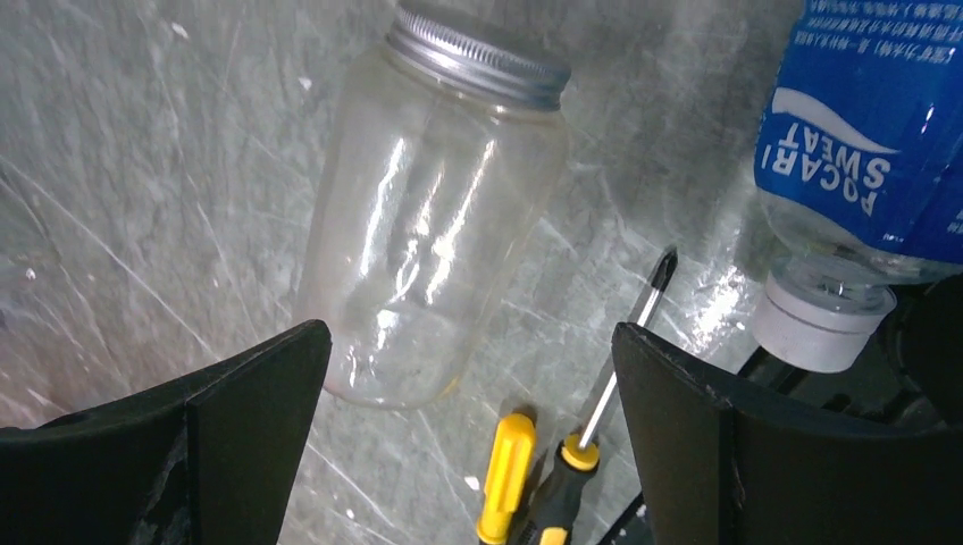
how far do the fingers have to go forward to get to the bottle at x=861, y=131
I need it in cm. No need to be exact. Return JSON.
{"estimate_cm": 1}
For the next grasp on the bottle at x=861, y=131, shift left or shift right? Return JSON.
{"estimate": "right"}
